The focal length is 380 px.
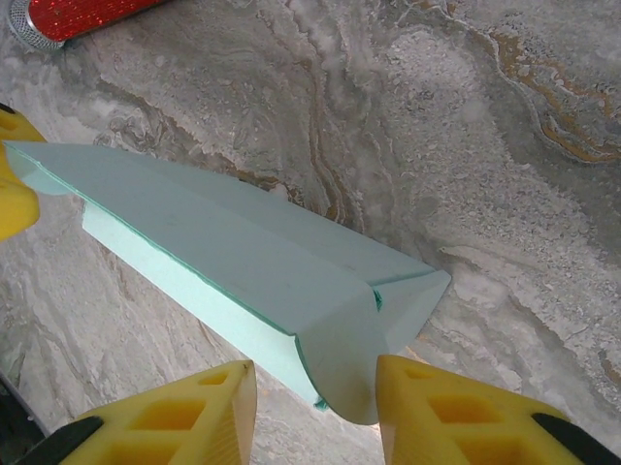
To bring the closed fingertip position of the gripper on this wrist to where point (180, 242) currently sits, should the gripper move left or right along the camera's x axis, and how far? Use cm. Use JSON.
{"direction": "left", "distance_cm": 3.7}

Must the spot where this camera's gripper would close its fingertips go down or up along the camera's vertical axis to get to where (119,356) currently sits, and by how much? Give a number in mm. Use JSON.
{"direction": "down", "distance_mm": 70}

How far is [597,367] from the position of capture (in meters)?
0.164

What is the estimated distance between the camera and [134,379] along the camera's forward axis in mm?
309

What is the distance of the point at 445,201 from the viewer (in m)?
0.200

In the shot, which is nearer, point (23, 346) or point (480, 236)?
point (480, 236)

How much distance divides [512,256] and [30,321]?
1.487 feet

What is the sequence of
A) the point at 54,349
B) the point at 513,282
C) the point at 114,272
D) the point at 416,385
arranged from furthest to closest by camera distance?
the point at 54,349 → the point at 114,272 → the point at 513,282 → the point at 416,385

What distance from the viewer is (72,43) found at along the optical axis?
39.5 centimetres

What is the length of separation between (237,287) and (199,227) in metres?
0.037

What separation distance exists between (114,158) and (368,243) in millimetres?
126

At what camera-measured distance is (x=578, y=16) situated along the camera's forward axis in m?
0.177

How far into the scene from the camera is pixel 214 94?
0.946 feet

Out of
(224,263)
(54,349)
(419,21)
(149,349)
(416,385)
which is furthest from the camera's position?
(54,349)

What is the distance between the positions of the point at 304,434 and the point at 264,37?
268 mm

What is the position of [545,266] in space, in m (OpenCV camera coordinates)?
(0.109, 0.016, 0.176)

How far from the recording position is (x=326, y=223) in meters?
0.210

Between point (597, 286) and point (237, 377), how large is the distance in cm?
16.6

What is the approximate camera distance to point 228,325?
12.7 cm

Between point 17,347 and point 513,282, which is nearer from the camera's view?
point 513,282

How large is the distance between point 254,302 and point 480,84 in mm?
177

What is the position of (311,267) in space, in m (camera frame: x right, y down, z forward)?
(0.000, 0.010, 0.108)

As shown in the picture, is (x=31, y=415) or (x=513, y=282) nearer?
(x=513, y=282)

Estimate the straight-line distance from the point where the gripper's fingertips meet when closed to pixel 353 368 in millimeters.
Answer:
10

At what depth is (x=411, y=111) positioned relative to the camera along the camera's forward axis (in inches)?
8.37

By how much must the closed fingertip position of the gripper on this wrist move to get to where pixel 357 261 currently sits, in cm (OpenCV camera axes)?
(1.6, -2.5, 4.9)

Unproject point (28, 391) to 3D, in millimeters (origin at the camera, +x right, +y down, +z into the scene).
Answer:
(-291, 164, 386)
